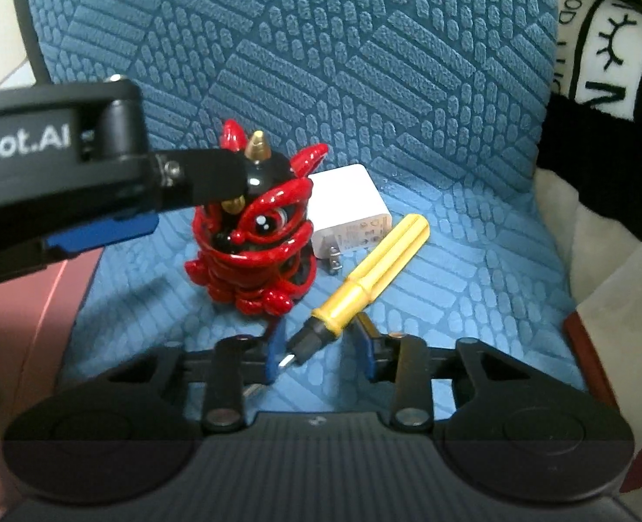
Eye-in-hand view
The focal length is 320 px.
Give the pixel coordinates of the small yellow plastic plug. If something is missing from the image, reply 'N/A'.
N/A

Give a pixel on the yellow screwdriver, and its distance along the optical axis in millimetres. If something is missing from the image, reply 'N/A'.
<370, 273>, 185 mm

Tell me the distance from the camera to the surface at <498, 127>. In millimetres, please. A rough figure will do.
192 mm.

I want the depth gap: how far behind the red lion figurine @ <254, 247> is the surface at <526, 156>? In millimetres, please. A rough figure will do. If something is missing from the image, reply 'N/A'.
56 mm.

